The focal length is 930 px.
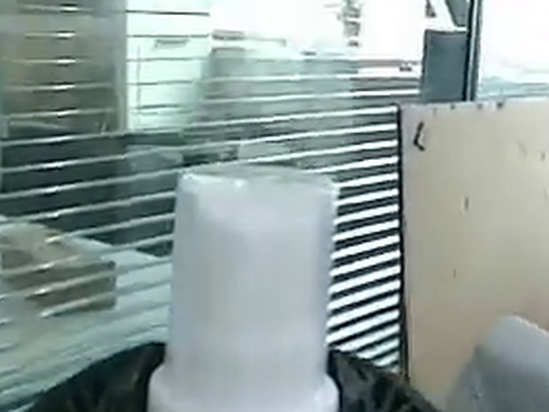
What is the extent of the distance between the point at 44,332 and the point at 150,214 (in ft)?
0.47

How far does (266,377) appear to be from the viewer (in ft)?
0.39

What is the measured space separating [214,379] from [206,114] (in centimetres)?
77.1

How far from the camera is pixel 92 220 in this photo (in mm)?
810

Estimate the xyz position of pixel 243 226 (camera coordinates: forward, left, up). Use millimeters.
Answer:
(114, 4, -3)

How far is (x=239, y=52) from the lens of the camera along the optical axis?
895 millimetres

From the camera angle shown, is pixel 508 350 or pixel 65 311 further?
pixel 65 311

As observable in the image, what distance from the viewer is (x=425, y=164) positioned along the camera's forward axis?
3.382ft

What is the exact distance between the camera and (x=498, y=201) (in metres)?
1.14

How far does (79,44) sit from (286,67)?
244 millimetres

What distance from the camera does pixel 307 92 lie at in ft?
3.19

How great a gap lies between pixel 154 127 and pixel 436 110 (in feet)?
1.12

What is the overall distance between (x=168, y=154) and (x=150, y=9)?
131mm

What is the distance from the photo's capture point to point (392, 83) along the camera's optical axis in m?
1.07

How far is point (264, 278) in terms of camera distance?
0.12 m

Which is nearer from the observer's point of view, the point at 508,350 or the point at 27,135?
the point at 508,350

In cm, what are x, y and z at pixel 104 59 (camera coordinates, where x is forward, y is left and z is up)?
(79.0, 14.3, 12.4)

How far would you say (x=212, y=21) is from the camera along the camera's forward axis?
0.87 m

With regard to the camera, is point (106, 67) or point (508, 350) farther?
point (106, 67)

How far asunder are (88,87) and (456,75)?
547 mm

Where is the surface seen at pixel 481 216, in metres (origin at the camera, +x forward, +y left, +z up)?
(1.125, -0.250, -0.013)
